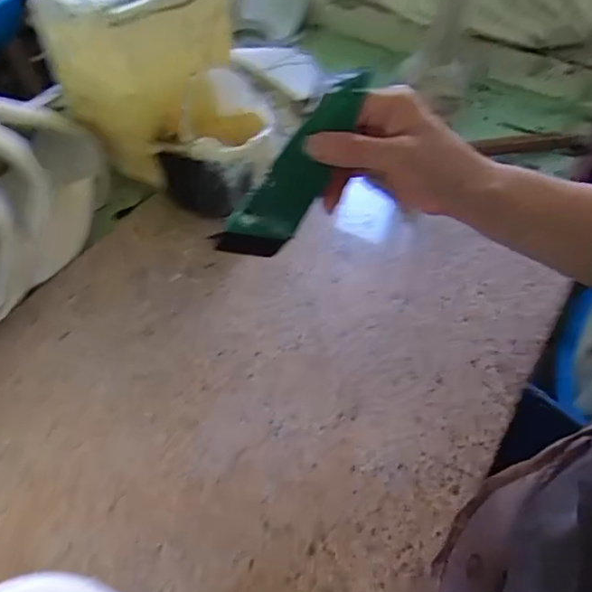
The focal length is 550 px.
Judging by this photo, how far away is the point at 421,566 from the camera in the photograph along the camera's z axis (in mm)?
350

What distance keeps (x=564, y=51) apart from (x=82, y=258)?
24.82 inches

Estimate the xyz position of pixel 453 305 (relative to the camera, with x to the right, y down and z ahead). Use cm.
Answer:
(13.4, 0.9, 49.0)

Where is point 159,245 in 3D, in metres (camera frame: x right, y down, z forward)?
(-0.130, -0.048, 0.512)

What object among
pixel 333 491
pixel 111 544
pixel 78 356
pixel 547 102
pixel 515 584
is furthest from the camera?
pixel 547 102

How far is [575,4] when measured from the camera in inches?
29.52

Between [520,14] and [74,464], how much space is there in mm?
729

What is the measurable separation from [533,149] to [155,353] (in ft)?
1.557

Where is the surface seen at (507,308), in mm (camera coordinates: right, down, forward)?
(179, 11, 489)

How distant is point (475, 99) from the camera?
719mm

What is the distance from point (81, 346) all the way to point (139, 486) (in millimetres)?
130

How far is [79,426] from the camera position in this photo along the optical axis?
387 millimetres

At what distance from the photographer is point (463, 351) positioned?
1.511ft

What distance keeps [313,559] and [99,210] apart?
1.348 ft

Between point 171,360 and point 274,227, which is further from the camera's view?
point 171,360

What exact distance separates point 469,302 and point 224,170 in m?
0.246

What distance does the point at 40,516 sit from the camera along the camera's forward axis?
34.5cm

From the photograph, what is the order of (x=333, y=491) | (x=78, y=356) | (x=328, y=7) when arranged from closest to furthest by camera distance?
(x=333, y=491) < (x=78, y=356) < (x=328, y=7)

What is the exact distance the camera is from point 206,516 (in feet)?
1.182

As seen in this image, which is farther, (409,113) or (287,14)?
(287,14)

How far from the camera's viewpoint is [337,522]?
36.5cm

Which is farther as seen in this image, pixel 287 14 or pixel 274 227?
pixel 287 14

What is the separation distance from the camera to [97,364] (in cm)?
42.5
